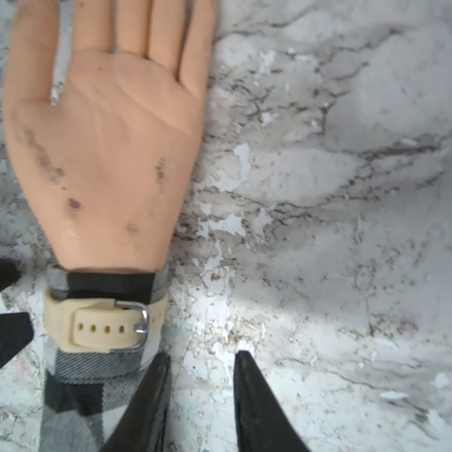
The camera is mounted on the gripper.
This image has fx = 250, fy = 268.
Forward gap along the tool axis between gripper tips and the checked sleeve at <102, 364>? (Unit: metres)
0.009 metres
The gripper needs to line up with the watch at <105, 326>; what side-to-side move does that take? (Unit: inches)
1.5 inches left
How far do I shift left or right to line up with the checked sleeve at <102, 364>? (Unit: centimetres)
4.1 centimetres left
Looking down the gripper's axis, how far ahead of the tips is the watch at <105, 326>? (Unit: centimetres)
1.5 centimetres
